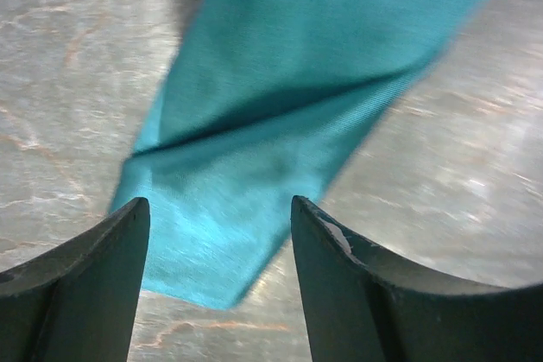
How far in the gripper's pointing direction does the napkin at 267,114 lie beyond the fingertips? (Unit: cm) 3.4 cm
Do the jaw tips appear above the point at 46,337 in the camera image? Yes
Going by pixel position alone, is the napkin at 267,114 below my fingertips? No
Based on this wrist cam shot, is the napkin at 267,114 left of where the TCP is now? No
